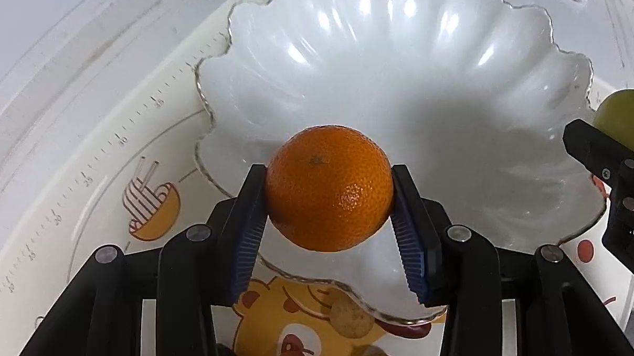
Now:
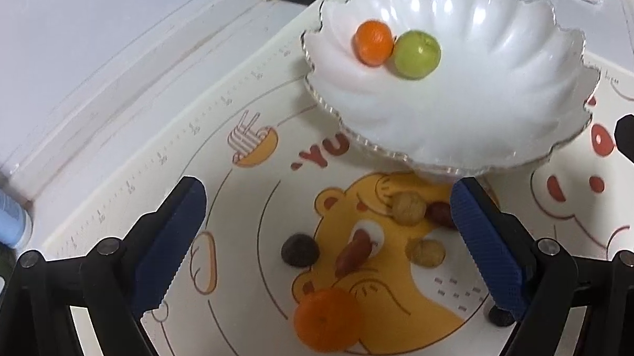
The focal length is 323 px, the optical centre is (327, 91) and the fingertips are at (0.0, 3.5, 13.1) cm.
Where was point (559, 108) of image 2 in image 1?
[554, 157]
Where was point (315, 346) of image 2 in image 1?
out of view
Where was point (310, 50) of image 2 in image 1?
[207, 85]
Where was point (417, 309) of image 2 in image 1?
out of view
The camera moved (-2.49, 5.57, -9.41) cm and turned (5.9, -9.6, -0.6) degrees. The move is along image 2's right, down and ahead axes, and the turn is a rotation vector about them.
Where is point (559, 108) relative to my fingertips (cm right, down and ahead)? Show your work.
Same point in image 1: (554, 157)
Lens distortion: too large to triangulate
Estimated depth ≈ 24.6 cm
Right of the camera ≈ 21.7 cm
Down from the camera ≈ 1.7 cm
Offset = (right, down, depth) - fingertips = (21.7, 1.7, 24.6) - (0.0, 3.5, 13.1) = (21.7, -1.8, 11.5) cm
Is that point where the fingertips would close? no
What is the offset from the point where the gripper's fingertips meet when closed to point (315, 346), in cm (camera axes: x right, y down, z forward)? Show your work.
Same point in image 1: out of view, so can't triangulate
Estimated depth ≈ 15.3 cm
Right of the camera ≈ -0.8 cm
Down from the camera ≈ 15.7 cm
Offset = (right, down, depth) - fingertips = (-0.8, 15.7, 15.3) - (0.0, 3.5, 13.1) = (-0.8, 12.2, 2.2) cm
Is that point where the fingertips would close? no
